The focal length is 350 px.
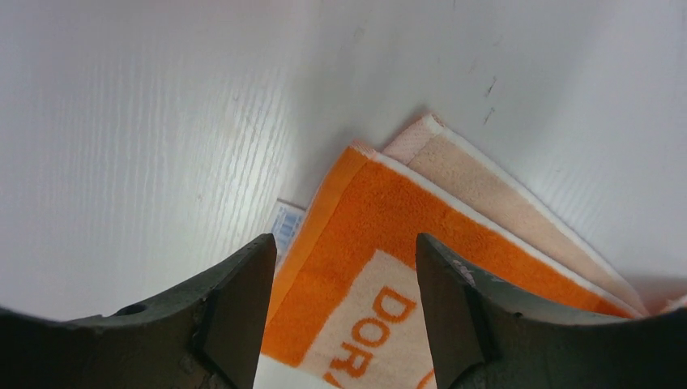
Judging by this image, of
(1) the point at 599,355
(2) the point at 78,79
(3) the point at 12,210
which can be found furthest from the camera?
(3) the point at 12,210

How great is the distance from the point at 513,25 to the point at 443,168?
3.36 inches

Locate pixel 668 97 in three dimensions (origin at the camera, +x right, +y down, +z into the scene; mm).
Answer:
(188, -58, 204)

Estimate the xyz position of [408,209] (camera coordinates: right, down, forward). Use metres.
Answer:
(0.036, 0.008, 0.213)

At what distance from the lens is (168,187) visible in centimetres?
20.9

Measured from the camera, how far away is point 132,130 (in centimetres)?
19.6

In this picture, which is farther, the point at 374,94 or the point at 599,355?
the point at 374,94

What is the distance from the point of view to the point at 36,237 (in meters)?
0.22

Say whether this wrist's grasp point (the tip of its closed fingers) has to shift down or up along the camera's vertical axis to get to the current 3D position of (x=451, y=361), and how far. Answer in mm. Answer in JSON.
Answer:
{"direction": "down", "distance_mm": 28}

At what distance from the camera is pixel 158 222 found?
0.708 feet

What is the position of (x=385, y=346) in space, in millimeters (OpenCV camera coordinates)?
(26, 108, 250)

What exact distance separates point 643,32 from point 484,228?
0.14 meters

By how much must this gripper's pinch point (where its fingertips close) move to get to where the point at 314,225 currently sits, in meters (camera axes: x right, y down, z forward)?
(-0.019, -0.001, 0.061)

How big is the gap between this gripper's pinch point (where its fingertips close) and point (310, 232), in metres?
0.07

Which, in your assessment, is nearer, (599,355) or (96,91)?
(599,355)

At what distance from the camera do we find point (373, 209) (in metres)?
0.21

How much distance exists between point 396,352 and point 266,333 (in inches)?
3.69

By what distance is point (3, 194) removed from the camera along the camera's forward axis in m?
0.21

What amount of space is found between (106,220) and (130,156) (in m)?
0.05

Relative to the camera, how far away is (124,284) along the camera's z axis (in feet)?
0.75

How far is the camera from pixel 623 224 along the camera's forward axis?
0.758 feet

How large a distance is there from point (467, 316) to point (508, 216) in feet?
0.53

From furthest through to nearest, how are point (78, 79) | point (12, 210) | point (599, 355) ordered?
1. point (12, 210)
2. point (78, 79)
3. point (599, 355)

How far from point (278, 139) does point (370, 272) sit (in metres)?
0.10

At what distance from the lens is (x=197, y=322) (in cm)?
7.2

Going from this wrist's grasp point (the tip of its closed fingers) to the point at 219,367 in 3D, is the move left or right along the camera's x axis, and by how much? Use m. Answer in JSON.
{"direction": "left", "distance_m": 0.029}
